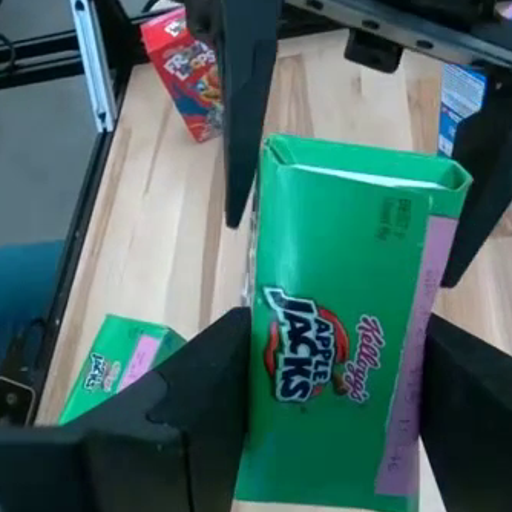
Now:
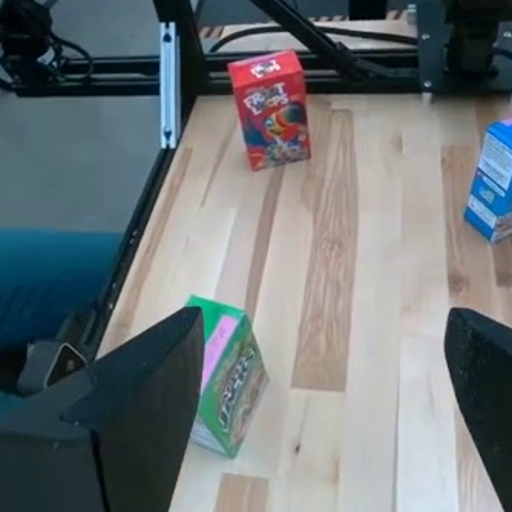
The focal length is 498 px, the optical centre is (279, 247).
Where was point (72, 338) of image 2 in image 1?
[12, 367]
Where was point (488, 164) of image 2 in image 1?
[452, 98]
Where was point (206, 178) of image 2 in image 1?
[148, 159]
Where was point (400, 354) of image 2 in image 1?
hidden
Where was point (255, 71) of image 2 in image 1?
[170, 29]
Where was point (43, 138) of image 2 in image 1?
[20, 131]
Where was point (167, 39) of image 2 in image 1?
[80, 6]
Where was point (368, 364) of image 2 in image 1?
hidden
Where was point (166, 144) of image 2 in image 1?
[102, 128]
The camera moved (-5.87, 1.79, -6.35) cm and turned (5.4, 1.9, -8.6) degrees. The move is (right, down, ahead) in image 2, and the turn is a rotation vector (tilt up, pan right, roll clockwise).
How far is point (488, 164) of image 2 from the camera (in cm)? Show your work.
Match in image 1: (452, 98)
Lens distortion: small
Without the rotation = (452, 98) rotated by (-5.4, -1.9, 8.6) degrees = (447, 174)
Disparity in x = 447 - 488 = -41 px
Pixels from centre = 447 - 279 = 168 px
Depth = (focal length * move right - pixels from centre * move ahead) / disparity = (498 * (-5.87) - 168 * (-6.35)) / (-41) = (-2923.26 - (-1066.8)) / (-41) = -1856.46 / (-41) = 45.3 cm
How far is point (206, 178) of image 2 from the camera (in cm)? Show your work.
Match in image 1: (148, 159)
Lens distortion: small
Without the rotation = (148, 159) rotated by (-5.4, -1.9, 8.6) degrees = (143, 186)
Disparity in x = 143 - 206 = -63 px
Pixels from centre = 143 - 279 = -136 px
Depth = (focal length * move right - pixels from centre * move ahead) / disparity = (498 * (-5.87) - (-136) * (-6.35)) / (-63) = (-2923.26 - 863.6) / (-63) = -3786.86 / (-63) = 60.1 cm
